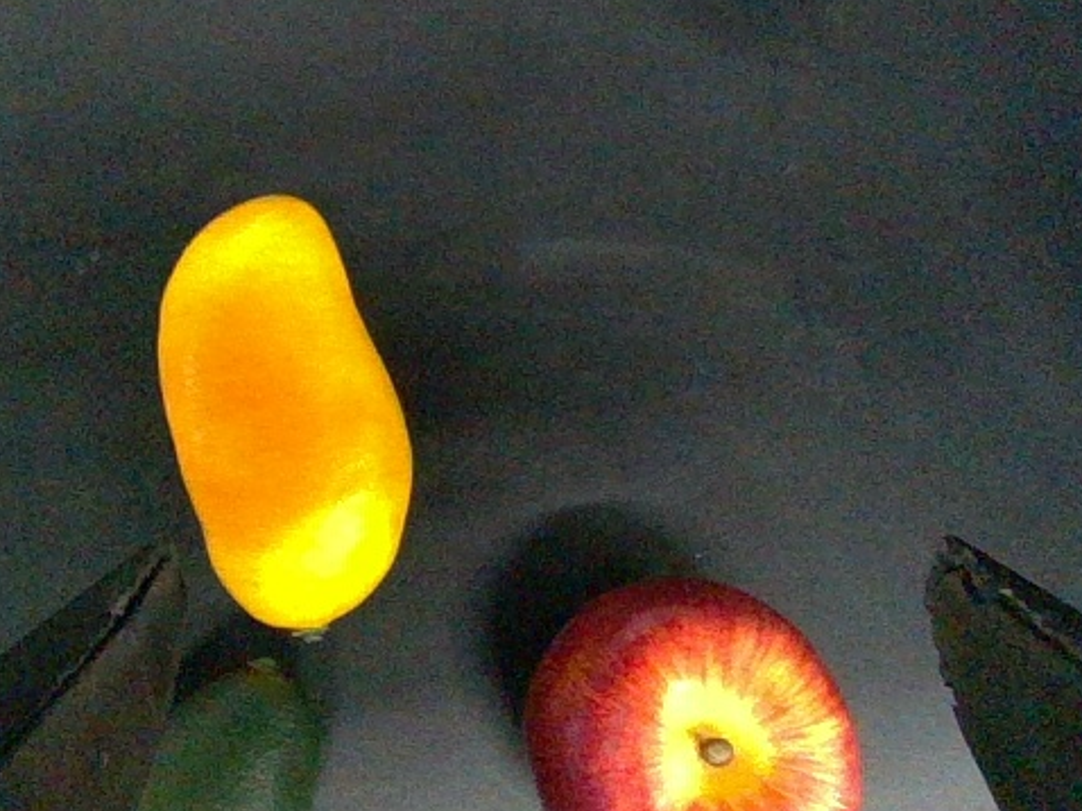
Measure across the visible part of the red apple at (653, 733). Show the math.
Actual size ≈ 7.4 cm
Edges: (526, 733), (854, 733)
Size in pixels = 854 - 526 = 328 px
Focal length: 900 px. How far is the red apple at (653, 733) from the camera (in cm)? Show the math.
Distance from the camera = focal length · actual size / size in pixels = 900 · 7.4 / 328 = 20.3 cm
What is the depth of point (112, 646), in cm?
8.5
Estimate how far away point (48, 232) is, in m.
0.298
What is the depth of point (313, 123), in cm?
31.5
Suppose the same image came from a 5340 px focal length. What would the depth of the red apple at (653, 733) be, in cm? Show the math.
Distance from the camera = focal length · actual size / size in pixels = 5340 · 7.4 / 328 = 120.5 cm
